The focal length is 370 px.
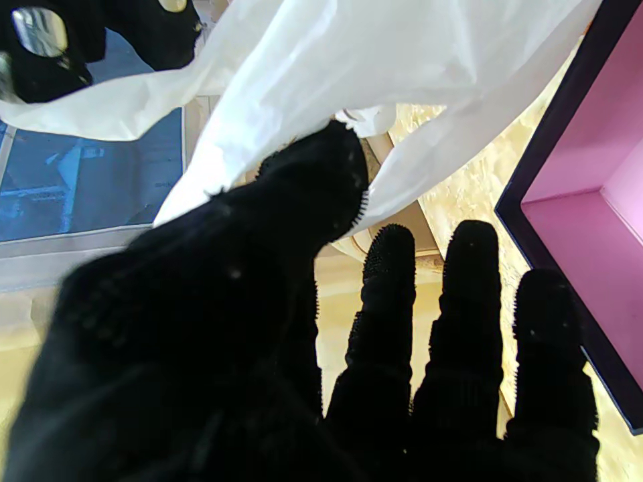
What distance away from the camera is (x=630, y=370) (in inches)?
6.12

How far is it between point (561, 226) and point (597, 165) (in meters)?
0.040

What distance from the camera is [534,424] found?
9.1 cm

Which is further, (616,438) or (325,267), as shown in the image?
(325,267)

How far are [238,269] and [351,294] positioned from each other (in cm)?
40.4

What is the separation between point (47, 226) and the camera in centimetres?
44.2

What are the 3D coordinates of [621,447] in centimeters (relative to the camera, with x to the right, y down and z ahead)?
(21.0, 14.5, 23.5)

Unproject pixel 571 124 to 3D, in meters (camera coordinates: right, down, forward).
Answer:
(0.124, -0.058, 0.173)

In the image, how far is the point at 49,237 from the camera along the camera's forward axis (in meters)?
0.435

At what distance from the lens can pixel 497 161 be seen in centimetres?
32.7

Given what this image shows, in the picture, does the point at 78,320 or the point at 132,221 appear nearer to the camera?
the point at 78,320

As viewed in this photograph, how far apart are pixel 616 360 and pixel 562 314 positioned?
9.2 centimetres

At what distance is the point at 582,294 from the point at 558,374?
0.353ft

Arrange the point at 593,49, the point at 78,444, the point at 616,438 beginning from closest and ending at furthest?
the point at 78,444 < the point at 593,49 < the point at 616,438

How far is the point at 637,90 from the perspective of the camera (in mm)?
163

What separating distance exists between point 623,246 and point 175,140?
20.80 inches

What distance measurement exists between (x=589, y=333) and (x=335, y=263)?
1.068ft

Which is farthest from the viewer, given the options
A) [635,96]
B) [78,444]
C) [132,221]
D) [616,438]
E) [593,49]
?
[132,221]

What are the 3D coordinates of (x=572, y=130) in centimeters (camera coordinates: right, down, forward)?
(12.7, -5.6, 17.5)

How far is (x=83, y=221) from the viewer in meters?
0.446

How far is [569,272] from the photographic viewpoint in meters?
0.186

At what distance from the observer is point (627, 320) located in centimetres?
17.0

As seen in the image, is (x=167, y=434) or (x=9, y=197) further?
(x=9, y=197)
